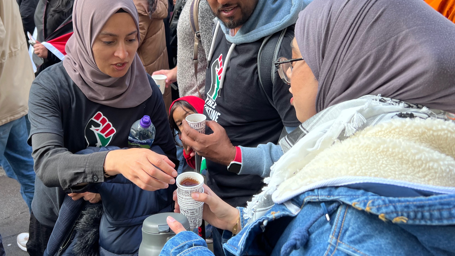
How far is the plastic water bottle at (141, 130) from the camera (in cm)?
193.2
